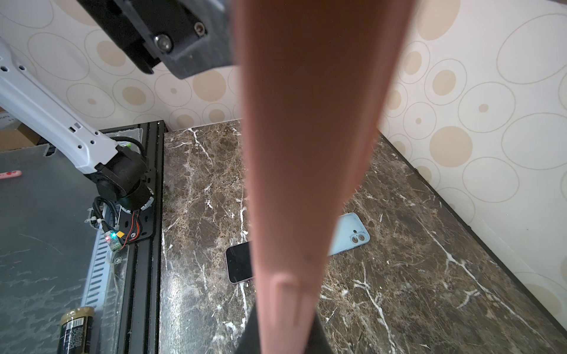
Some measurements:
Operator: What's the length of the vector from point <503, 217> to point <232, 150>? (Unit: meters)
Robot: About 0.709 meters
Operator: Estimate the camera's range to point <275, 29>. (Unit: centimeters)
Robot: About 2.8 centimeters
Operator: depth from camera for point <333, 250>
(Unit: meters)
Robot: About 0.441 meters
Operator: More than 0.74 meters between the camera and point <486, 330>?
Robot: No
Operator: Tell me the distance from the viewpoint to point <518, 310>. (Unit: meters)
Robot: About 0.395 meters
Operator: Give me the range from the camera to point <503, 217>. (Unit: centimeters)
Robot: About 46.0 centimeters
